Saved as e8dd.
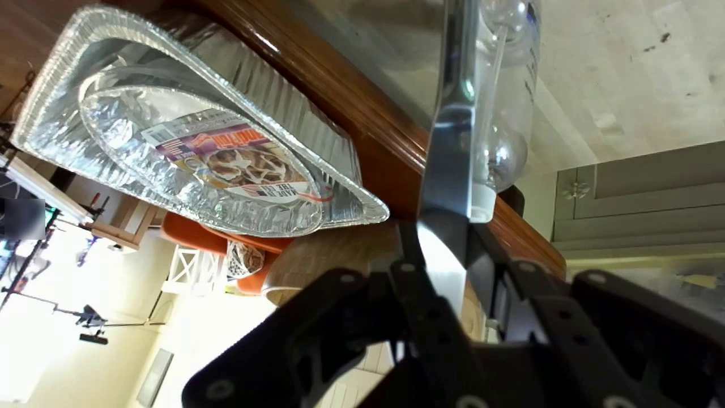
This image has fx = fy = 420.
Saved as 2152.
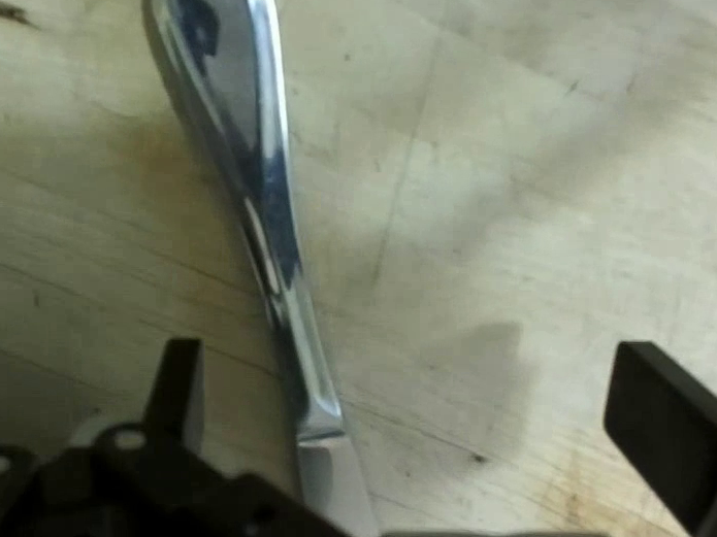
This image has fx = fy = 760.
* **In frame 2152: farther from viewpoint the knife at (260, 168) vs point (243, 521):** the knife at (260, 168)
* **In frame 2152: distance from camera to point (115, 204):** 17 cm
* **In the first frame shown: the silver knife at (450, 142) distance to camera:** 16 cm
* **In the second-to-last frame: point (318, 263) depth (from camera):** 43 cm
